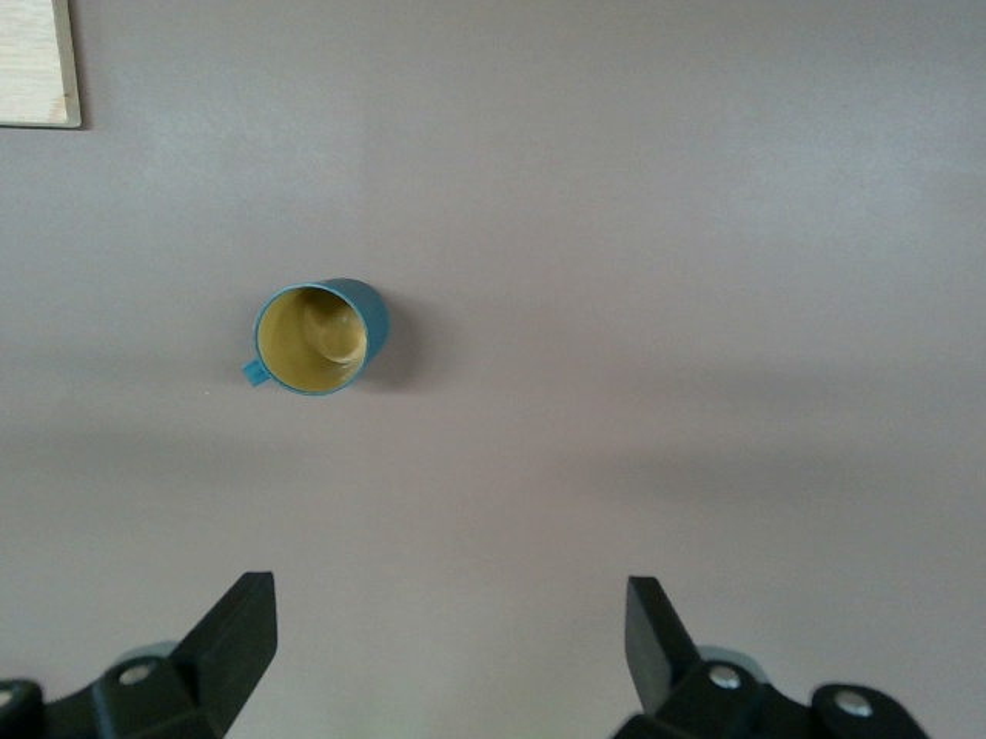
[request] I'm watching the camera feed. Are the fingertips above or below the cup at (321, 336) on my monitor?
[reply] below
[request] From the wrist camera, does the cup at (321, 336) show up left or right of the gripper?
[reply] left
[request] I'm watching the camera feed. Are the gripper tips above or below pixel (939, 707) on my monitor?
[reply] above
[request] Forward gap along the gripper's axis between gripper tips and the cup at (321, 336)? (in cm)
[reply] 35.8
